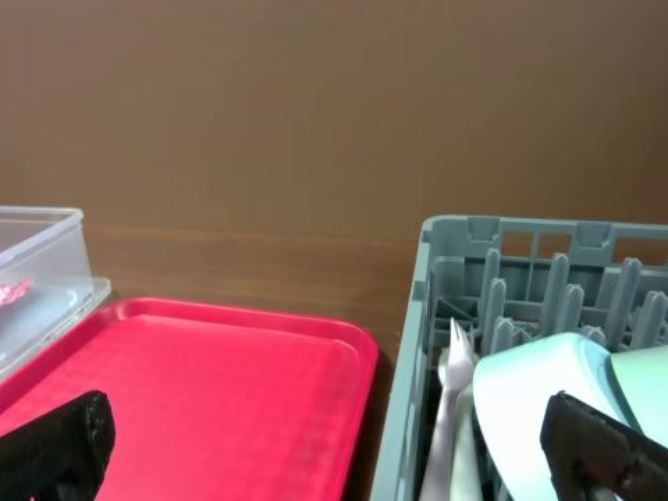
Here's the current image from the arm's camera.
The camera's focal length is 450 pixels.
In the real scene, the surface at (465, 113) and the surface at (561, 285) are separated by 25 cm, point to point.
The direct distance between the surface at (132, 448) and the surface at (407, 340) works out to 21 cm.
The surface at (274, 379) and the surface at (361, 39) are 40 cm apart.
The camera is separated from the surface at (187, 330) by 45 cm.
